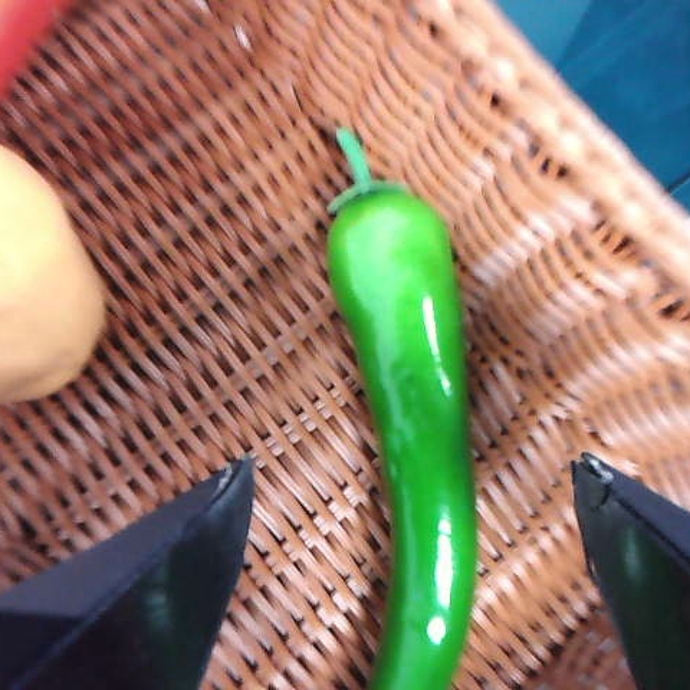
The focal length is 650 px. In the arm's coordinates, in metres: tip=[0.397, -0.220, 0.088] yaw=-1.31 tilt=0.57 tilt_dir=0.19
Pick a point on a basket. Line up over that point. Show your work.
Basket: at (634, 361)
Where the gripper would land: (413, 498)
Gap right in the picture ≈ 0.057 m
Gap up in the picture ≈ 0.034 m
Picture right, in the arm's axes = (cos(yaw), sin(yaw)) = (cos(-1.31), sin(-1.31)) = (0.258, -0.966)
Picture up, in the arm's axes = (-sin(yaw), cos(yaw)) = (0.966, 0.258)
Move = gap right · picture right + gap up · picture up = 0.057 · (0.258, -0.966) + 0.034 · (0.966, 0.258) = (0.048, -0.046) m
Goal = tip + move = (0.397, -0.220) + (0.048, -0.046) = (0.445, -0.266) m
Length of the move = √(0.048² + (-0.046)²) = 0.066 m
Lined up already (within 0.02 m)? 0.066 ≥ 0.02, so no
